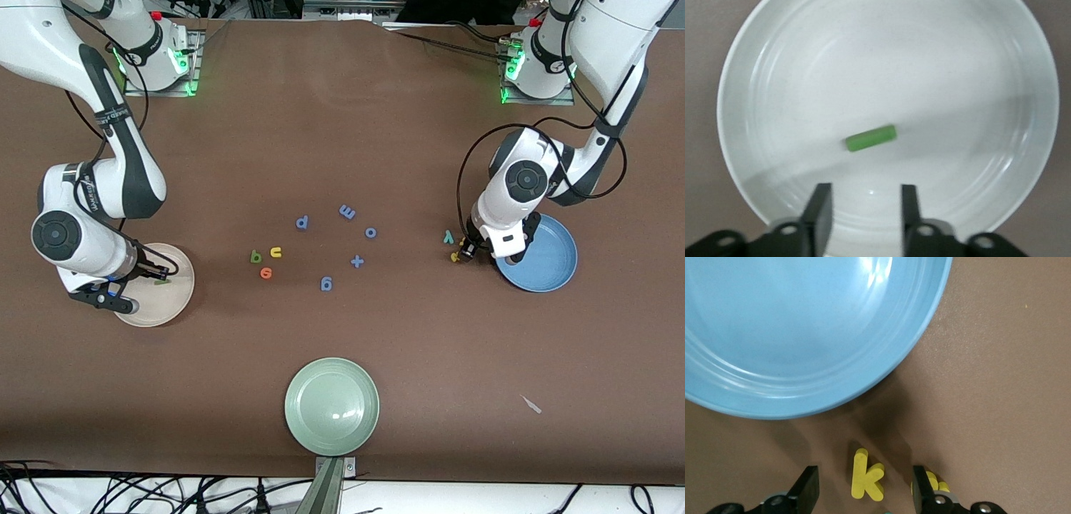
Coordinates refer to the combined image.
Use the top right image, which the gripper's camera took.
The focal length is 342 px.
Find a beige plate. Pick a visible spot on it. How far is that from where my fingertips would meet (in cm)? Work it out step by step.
Where the fingertips would meet: at (867, 205), depth ≈ 16.4 cm
Beige plate: at (1020, 45), depth ≈ 19.9 cm
Forward = object depth - fingertip depth = 19.9 - 16.4 = 3.5 cm
Right of the fingertips ≈ 8.7 cm
Down from the fingertips ≈ -8.1 cm
Straight-line distance = sqrt(forward^2 + right^2 + down^2) = sqrt(3.5^2 + 8.7^2 + (-8.1)^2) = 12.4 cm
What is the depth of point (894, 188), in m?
0.231
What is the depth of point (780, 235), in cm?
11.5
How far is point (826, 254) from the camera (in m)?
0.214
